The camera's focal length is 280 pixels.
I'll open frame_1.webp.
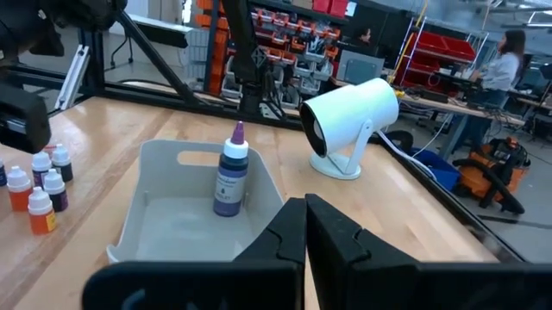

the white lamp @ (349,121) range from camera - 46 centimeters
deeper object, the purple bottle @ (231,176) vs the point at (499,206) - The point at (499,206)
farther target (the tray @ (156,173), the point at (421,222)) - The point at (421,222)
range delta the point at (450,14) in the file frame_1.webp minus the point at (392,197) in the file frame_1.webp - 379 centimeters
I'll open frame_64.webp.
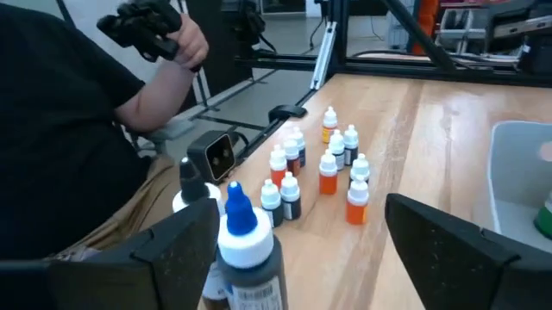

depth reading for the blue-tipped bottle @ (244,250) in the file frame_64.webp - 13 centimeters
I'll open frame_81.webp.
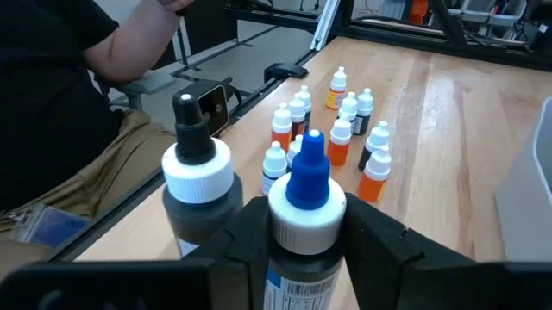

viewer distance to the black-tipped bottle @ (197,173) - 10 centimeters
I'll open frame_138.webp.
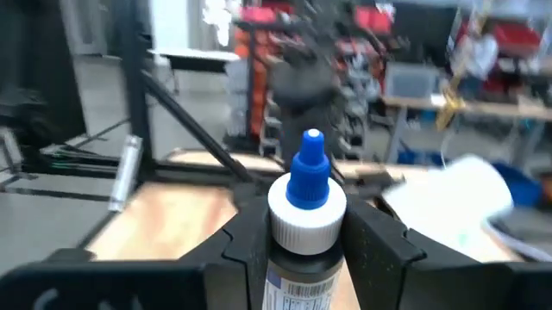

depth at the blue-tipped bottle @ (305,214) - 9 centimeters
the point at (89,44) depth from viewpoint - 479 centimeters
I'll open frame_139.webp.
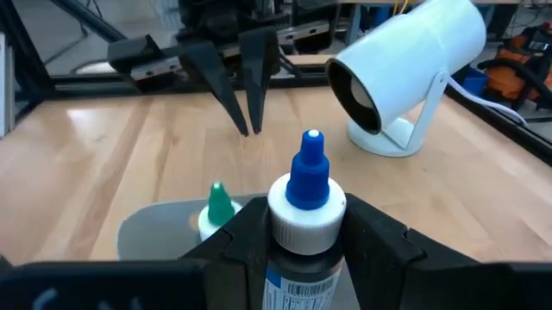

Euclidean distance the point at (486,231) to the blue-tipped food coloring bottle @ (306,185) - 28 centimeters
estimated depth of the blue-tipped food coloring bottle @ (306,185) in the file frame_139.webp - 8 centimeters
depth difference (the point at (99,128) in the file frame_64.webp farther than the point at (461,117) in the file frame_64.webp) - 14 centimeters
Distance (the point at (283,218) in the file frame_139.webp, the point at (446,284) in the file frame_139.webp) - 5 centimeters
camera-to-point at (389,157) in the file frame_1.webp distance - 67 centimeters
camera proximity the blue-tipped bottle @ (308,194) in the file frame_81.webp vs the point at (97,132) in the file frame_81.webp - The blue-tipped bottle @ (308,194) in the file frame_81.webp
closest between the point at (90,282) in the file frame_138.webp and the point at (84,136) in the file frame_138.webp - The point at (90,282) in the file frame_138.webp
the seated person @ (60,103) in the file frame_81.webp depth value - 45 centimeters
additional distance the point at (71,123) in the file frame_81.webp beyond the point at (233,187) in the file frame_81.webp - 35 centimeters
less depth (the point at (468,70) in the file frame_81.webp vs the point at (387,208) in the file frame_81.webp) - The point at (387,208) in the file frame_81.webp
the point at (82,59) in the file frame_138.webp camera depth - 512 centimeters
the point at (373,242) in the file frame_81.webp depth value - 7 centimeters
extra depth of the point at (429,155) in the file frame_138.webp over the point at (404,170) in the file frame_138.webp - 177 centimeters
